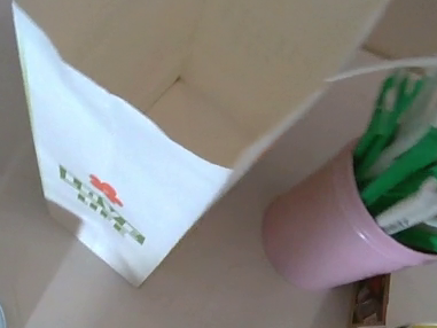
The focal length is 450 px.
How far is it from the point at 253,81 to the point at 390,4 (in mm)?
219

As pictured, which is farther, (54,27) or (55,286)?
(55,286)

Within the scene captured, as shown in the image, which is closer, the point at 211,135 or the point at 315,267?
the point at 315,267

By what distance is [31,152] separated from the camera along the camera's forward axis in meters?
0.416

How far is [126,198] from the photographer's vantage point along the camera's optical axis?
24.7 centimetres

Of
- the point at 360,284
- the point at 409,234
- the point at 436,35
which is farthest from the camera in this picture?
the point at 436,35

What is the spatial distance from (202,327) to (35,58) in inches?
11.63

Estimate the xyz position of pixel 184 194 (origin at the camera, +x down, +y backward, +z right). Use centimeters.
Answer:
(1.3, -19.8, -1.5)

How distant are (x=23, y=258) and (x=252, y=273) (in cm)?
21.4

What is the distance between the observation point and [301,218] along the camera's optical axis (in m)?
0.387

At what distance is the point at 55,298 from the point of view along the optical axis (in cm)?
37.3

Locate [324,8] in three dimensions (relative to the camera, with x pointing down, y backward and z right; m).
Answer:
(-0.109, -0.332, 0.073)

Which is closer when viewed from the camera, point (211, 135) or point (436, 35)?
point (211, 135)

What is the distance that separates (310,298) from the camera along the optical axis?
1.464 feet

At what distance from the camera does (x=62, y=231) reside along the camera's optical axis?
39.8 cm

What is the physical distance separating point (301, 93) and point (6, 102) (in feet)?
0.923

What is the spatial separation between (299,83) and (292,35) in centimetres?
4.8

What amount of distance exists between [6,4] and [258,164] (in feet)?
1.056

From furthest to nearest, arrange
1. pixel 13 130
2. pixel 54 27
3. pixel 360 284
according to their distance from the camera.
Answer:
pixel 360 284, pixel 13 130, pixel 54 27

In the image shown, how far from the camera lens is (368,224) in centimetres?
31.8

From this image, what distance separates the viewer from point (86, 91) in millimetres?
177

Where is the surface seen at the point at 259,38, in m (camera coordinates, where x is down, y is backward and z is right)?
(-0.106, -0.392, 0.034)

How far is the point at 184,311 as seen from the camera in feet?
1.325
